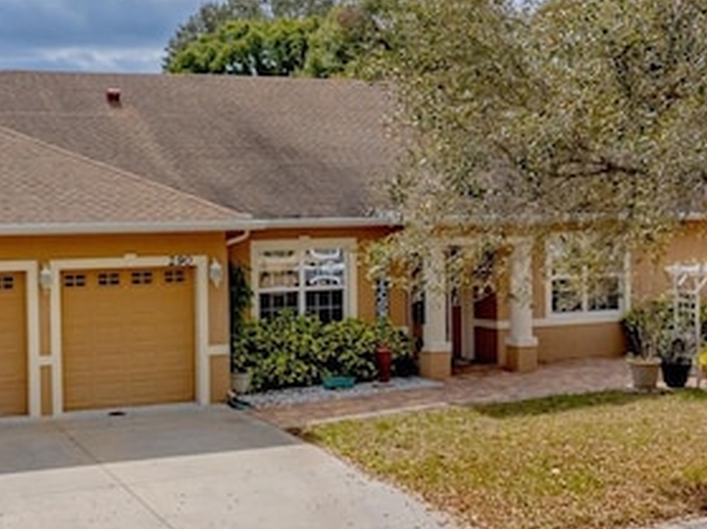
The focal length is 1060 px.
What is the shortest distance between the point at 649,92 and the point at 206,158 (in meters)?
11.3

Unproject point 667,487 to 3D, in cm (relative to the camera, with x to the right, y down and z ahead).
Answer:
(317, 226, 1119)

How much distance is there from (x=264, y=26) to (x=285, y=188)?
94.1 feet

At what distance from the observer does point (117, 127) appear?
62.6ft

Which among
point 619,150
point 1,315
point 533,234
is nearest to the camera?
point 619,150

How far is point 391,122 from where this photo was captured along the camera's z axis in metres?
12.4

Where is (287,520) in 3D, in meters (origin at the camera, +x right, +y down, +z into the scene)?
(-0.62, 2.36, 9.82)

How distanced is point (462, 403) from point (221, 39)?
32.4 m

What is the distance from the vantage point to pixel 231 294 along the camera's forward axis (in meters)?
16.0

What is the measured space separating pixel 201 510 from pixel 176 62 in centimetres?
4142

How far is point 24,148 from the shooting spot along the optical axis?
16.2 m

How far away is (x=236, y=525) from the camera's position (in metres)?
9.63

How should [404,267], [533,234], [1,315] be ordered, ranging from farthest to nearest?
[404,267], [1,315], [533,234]

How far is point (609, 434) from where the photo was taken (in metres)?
13.6

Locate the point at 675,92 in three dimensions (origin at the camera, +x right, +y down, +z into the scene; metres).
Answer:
(2.40, -1.30, 8.15)

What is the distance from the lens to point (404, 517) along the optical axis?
393 inches

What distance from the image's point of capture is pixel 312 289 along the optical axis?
56.0 feet

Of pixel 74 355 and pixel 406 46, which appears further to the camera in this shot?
pixel 74 355

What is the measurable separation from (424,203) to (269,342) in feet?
18.2

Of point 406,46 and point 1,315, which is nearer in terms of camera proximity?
point 406,46

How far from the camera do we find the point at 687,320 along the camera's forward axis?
19.7 meters

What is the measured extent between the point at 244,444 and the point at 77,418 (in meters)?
2.70
